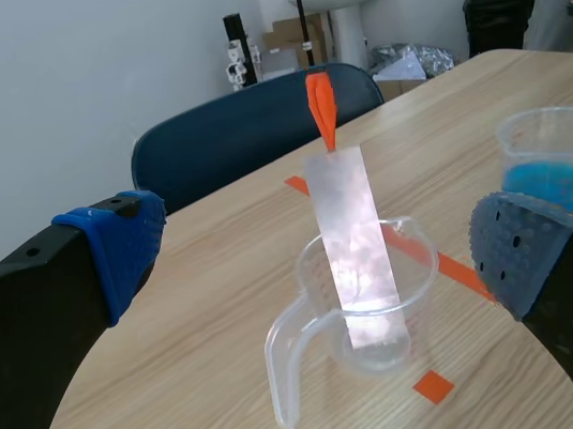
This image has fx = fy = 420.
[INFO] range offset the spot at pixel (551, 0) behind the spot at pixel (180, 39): 33.1 centimetres
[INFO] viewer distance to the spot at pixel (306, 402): 30.2 centimetres
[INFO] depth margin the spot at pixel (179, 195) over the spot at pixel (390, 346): 37.0 centimetres
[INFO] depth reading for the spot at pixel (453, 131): 58.3 centimetres
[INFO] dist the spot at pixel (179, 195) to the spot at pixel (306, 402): 42.0 centimetres
